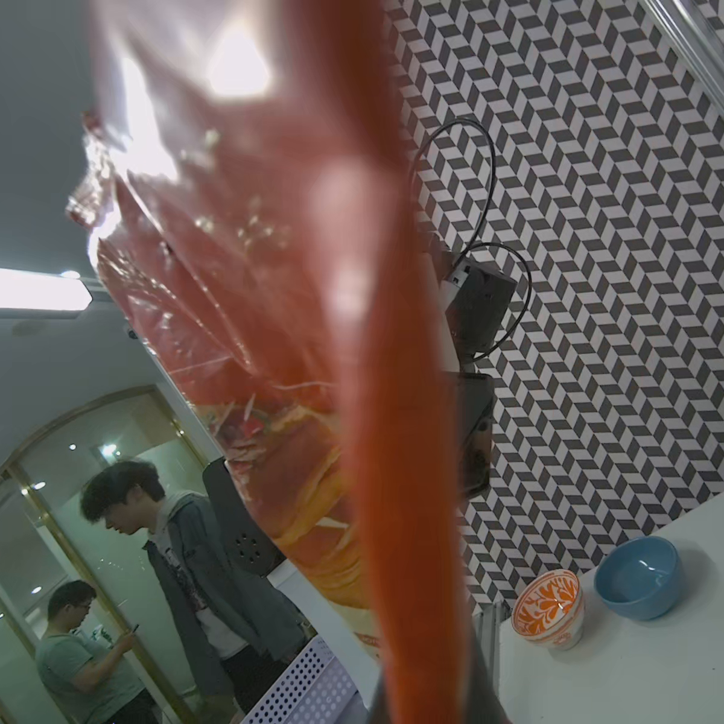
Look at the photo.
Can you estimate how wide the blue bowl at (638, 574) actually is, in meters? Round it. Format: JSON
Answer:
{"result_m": 0.12}
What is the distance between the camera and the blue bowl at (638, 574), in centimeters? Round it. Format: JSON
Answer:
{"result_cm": 55}
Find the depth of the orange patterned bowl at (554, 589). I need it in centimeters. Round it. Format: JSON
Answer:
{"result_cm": 60}
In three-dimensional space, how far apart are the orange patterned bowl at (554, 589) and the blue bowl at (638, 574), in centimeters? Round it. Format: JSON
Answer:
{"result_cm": 11}
